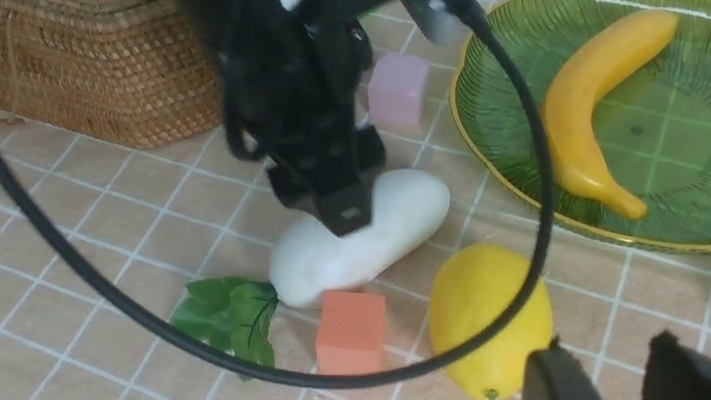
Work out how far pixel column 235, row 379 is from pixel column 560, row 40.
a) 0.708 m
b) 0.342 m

b) 0.342 m

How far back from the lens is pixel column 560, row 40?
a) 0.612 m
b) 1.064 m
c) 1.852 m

a) 0.612 m

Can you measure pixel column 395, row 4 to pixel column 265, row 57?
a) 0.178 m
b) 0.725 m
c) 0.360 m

c) 0.360 m

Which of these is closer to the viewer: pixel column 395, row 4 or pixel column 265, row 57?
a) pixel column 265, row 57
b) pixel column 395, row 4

a) pixel column 265, row 57

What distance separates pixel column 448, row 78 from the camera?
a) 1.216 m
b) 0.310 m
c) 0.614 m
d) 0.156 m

c) 0.614 m

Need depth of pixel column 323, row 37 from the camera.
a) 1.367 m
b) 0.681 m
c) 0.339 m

c) 0.339 m

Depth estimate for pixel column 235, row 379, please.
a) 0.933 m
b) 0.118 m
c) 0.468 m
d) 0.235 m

c) 0.468 m

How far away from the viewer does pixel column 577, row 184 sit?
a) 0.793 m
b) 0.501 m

b) 0.501 m

